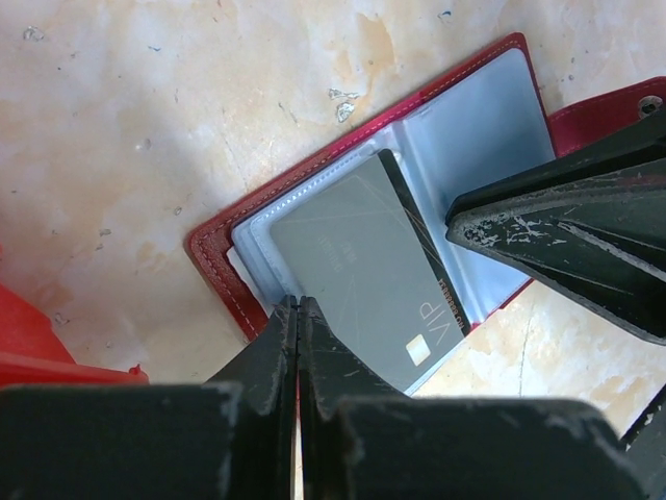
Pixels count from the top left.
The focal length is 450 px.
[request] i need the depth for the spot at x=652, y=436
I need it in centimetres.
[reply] ~30.1 cm
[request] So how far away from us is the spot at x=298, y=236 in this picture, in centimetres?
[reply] ~14.9 cm
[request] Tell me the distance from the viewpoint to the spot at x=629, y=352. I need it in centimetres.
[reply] ~27.7 cm
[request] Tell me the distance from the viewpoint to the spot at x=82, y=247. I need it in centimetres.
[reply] ~12.5 cm
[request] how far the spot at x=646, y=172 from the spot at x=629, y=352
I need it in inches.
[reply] ~7.2 in
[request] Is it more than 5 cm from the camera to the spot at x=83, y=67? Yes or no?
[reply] yes
